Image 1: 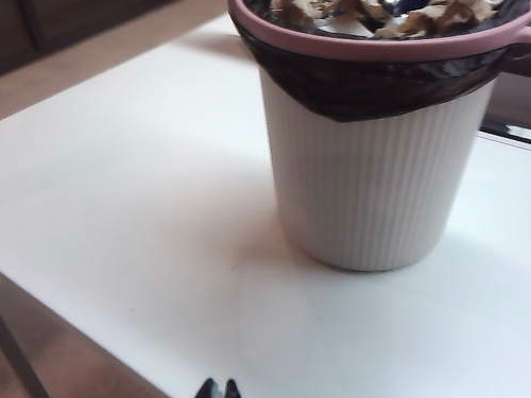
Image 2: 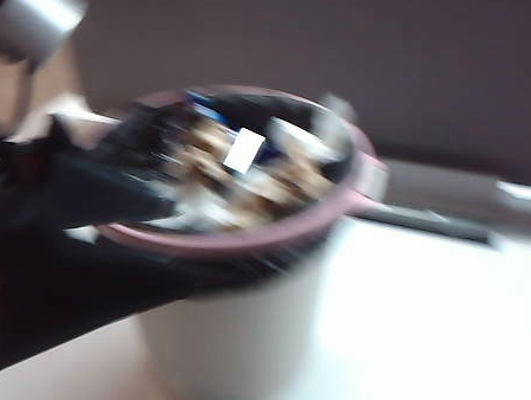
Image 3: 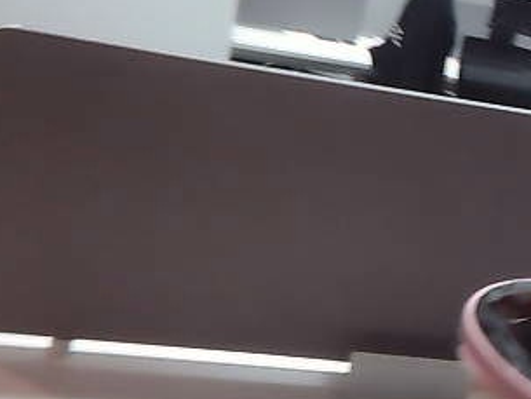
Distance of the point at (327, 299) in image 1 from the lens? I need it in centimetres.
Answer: 48 centimeters
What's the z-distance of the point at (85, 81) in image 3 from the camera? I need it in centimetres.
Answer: 79 centimeters
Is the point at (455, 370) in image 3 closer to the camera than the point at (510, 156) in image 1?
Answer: no
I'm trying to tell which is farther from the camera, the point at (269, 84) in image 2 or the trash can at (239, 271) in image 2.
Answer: the point at (269, 84) in image 2
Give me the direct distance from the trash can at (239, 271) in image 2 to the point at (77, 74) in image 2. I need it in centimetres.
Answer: 75 centimeters
